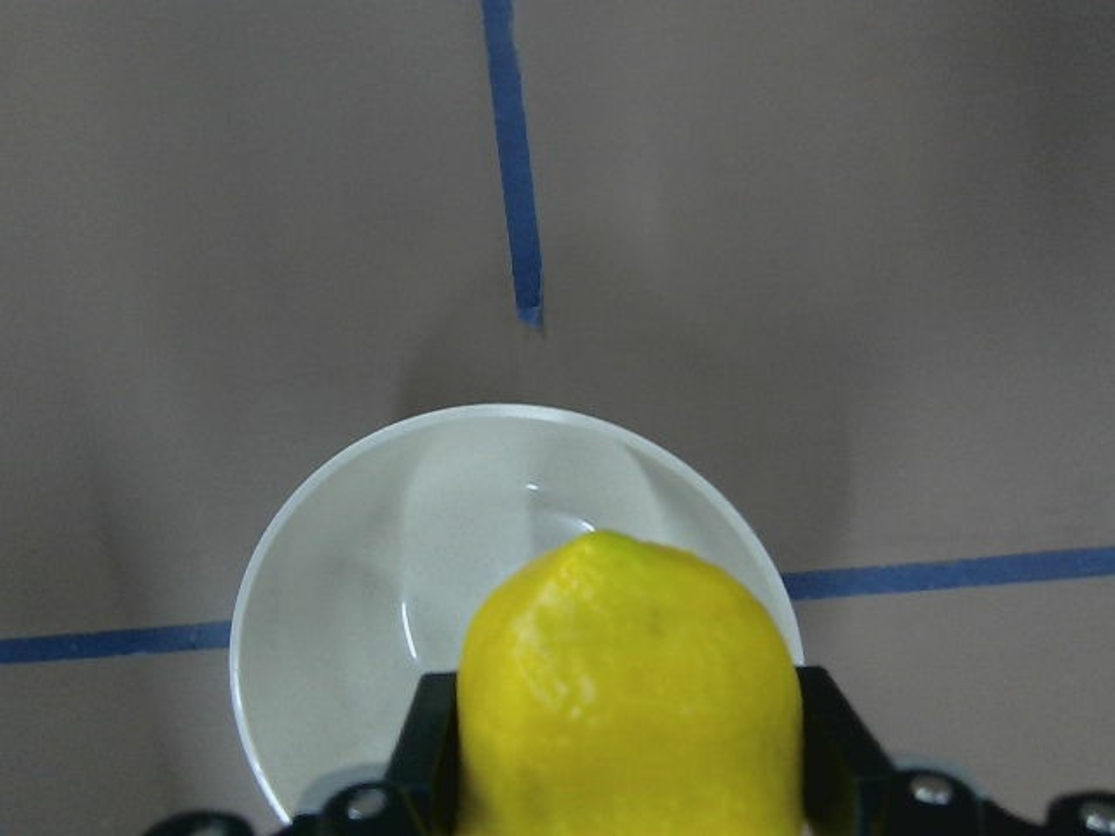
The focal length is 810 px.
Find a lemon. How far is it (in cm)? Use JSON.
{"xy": [629, 697], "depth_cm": 13.0}
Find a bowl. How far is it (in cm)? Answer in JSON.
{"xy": [373, 566], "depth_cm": 26.2}
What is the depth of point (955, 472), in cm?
26.2
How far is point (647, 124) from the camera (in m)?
0.255
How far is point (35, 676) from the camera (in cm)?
30.6
